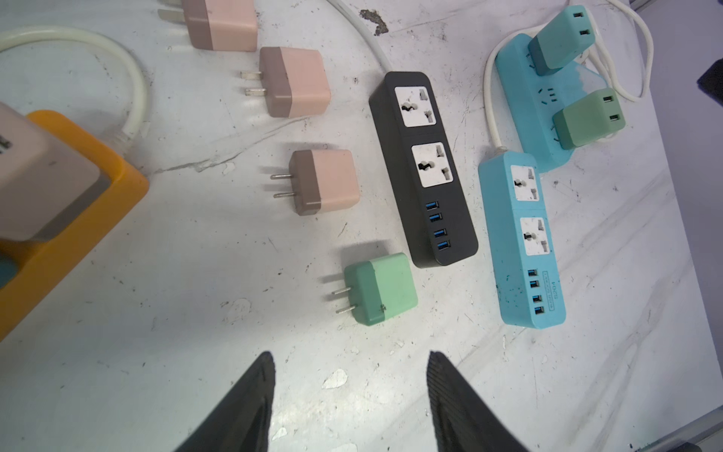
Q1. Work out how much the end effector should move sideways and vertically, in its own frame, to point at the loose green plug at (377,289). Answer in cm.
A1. 1.7 centimeters right, 3.3 centimeters down.

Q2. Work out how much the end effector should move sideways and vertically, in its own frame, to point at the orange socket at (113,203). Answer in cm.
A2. 13.4 centimeters left, 3.2 centimeters up.

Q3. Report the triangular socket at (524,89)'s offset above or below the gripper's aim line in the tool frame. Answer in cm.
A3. 8.4 centimeters up.

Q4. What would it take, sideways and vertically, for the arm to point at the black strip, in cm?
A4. 6.2 centimeters right, 2.9 centimeters up.

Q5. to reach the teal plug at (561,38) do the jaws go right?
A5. Yes.

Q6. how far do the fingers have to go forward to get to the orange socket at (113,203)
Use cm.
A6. 7.2 centimeters.

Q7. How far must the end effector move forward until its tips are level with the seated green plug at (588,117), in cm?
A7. 20.5 centimeters.

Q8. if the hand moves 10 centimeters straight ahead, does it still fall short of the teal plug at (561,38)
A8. Yes.

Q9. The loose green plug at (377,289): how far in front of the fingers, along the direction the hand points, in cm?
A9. 8.0 centimeters.

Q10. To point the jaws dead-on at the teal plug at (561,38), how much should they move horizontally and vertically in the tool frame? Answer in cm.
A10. 21.4 centimeters right, 12.8 centimeters up.

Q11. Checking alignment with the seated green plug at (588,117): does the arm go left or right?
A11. Right.

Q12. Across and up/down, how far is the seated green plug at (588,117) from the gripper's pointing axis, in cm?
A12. 23.5 centimeters right, 6.2 centimeters up.

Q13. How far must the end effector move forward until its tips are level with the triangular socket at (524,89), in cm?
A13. 26.0 centimeters.

